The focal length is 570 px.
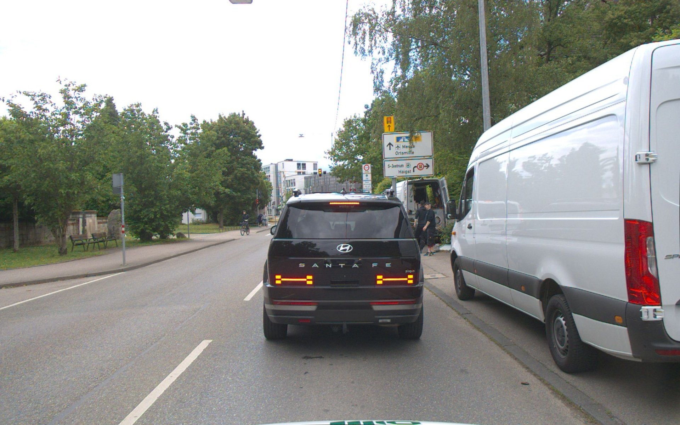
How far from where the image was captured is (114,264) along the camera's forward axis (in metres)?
19.7

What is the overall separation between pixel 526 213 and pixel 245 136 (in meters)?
54.7

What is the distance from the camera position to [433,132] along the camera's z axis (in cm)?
2282

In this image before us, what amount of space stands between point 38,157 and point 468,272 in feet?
58.8

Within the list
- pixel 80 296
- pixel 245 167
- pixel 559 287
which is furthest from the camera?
pixel 245 167

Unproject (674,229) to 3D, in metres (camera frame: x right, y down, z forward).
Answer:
(2.25, 0.13, 3.91)

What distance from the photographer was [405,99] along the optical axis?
2573 centimetres

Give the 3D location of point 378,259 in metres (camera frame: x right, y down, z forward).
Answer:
(0.34, 0.51, 5.99)

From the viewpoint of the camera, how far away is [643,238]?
3976 mm

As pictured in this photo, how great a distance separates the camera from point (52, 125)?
20892 millimetres

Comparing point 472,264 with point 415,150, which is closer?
point 472,264

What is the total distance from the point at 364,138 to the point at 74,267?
147 ft

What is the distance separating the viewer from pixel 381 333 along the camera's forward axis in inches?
246

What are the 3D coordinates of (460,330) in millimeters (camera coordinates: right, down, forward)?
(1471, 1475, 7289)

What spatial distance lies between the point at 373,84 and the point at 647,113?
20.1 m

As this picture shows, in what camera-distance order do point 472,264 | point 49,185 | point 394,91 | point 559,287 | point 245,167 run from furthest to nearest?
point 245,167, point 394,91, point 49,185, point 472,264, point 559,287

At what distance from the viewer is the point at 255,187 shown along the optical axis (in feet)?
234

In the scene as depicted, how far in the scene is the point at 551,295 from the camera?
5.88 m

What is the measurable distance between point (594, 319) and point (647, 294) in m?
0.82

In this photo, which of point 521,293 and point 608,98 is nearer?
point 608,98

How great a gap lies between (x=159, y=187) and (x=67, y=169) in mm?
9231

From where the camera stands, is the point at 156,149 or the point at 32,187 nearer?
the point at 32,187

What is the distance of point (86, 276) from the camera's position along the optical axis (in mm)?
16530
